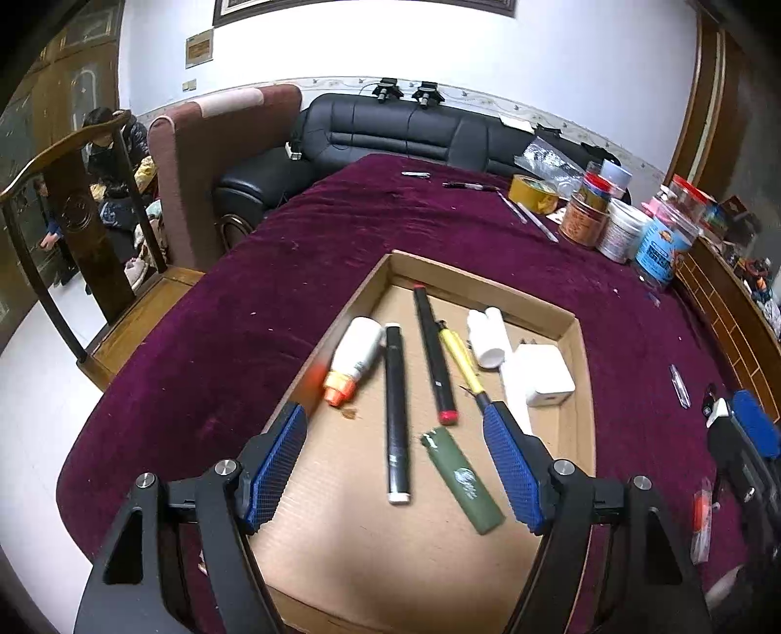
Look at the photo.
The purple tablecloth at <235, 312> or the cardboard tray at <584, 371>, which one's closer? Closer: the cardboard tray
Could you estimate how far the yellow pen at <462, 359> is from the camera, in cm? The camera is 24 centimeters from the yellow pen at <462, 359>.
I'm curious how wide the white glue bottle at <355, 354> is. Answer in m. Around 0.03 meters across.
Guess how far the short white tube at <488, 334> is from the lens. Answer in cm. Close to 24 centimeters.
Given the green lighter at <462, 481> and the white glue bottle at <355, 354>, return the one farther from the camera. The white glue bottle lies farther out.
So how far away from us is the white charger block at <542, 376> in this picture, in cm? Around 22 centimeters.
